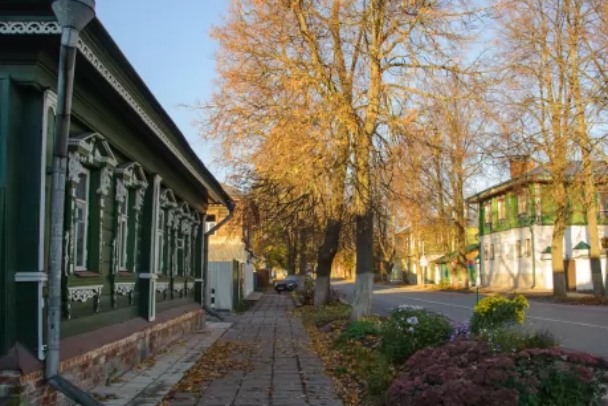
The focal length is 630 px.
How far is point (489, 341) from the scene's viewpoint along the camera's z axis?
646cm

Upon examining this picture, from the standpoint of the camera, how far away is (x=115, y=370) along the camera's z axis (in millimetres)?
8581

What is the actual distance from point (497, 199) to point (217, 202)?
116 feet

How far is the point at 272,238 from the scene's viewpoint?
21.3m

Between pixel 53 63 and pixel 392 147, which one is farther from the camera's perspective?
pixel 392 147

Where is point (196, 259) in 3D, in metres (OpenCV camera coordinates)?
(-3.06, 1.61, 17.93)

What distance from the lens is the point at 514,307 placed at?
347 inches

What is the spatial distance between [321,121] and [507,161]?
15.3m

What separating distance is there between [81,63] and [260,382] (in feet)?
15.4

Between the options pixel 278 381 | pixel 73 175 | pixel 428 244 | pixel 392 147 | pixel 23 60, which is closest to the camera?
pixel 23 60

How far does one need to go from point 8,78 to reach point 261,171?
396 inches

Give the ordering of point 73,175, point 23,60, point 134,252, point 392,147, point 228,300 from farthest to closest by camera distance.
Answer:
point 228,300
point 392,147
point 134,252
point 73,175
point 23,60

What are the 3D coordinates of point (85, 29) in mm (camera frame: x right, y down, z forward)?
(-2048, -1619, 6013)

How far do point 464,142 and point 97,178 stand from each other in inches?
667

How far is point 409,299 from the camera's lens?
3340 centimetres

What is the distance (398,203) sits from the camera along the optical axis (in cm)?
1604

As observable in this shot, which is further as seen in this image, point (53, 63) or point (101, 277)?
point (101, 277)

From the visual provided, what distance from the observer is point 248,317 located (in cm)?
2170

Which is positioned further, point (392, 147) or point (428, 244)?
point (428, 244)

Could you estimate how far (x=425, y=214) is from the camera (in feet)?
64.4

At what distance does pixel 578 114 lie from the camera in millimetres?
24526

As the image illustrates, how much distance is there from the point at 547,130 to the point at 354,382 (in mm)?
20722

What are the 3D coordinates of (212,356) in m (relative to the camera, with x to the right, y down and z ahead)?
(-1.66, 2.78, 11.35)
